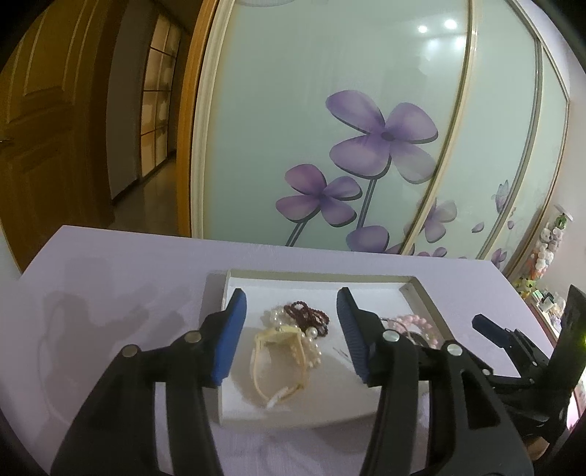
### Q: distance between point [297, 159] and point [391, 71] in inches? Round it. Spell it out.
sixteen inches

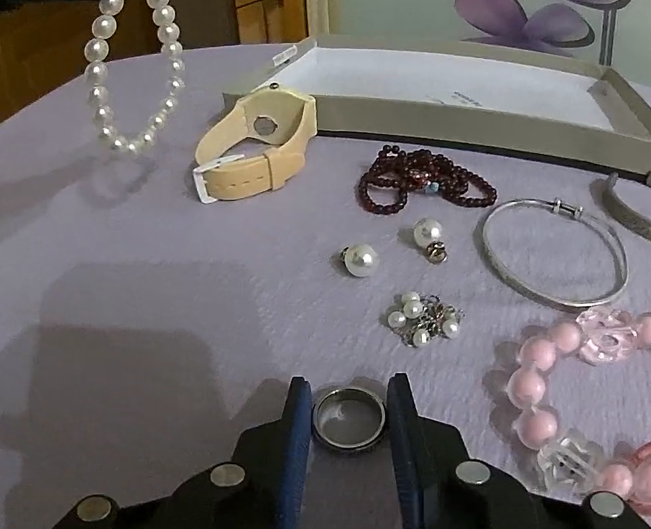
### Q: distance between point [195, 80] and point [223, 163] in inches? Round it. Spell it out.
ten inches

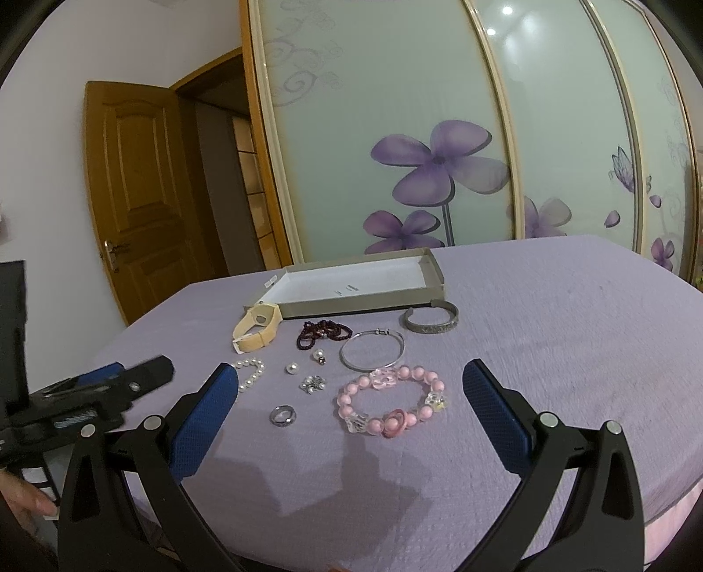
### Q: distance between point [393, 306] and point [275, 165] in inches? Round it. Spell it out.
twenty-nine inches

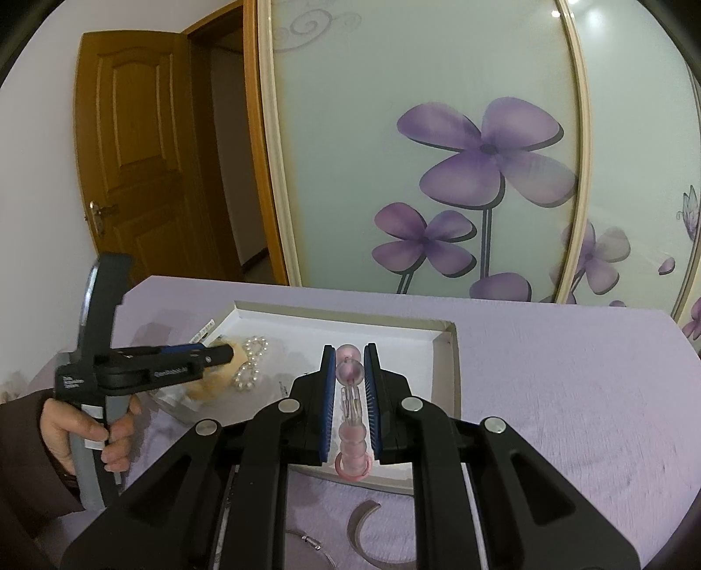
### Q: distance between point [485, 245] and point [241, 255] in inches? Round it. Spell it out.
seventy-seven inches

